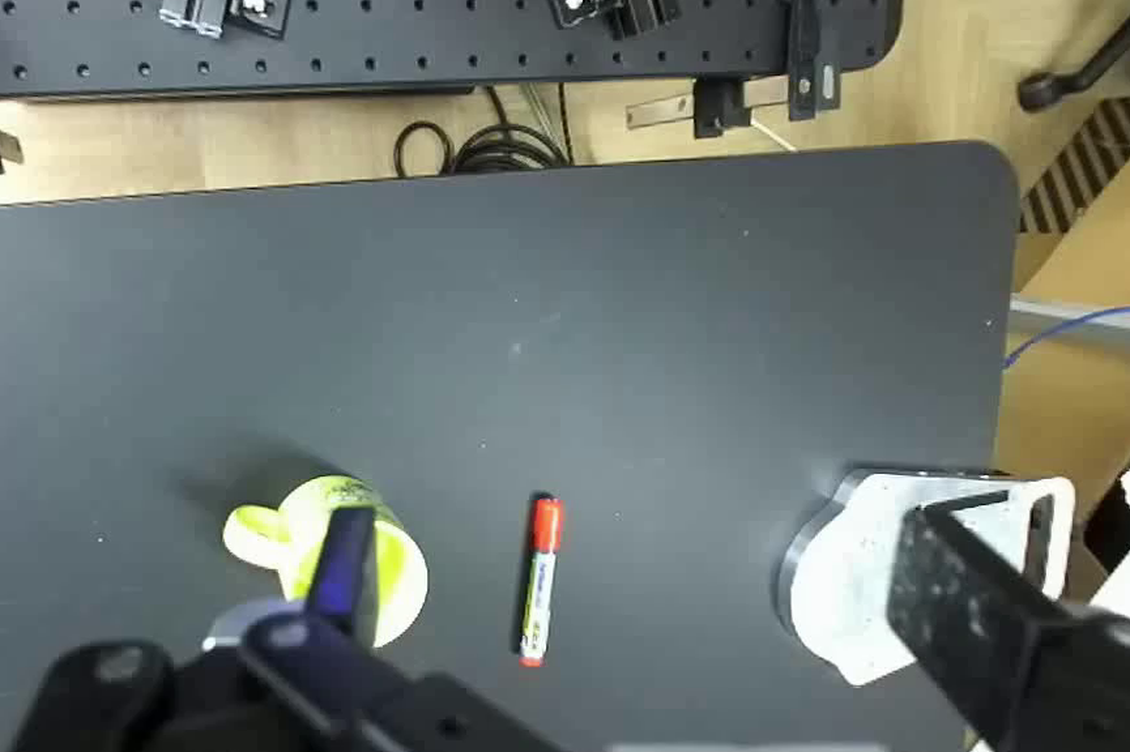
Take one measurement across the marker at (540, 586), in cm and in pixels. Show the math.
True span ≈ 13.2 cm
Edge pixels: (533, 666), (549, 498)
Apparent span = √((549 − 533)² + (666 − 498)²) = 169 px
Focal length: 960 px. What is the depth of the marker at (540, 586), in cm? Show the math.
Depth = focal length × true span / apparent span = 960 × 13.2 / 169 = 75.0 cm
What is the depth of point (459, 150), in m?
1.458
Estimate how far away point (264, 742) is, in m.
0.113
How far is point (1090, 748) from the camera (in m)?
0.089
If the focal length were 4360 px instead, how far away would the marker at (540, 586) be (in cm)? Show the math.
Depth = focal length × true span / apparent span = 4360 × 13.2 / 169 = 340.5 cm
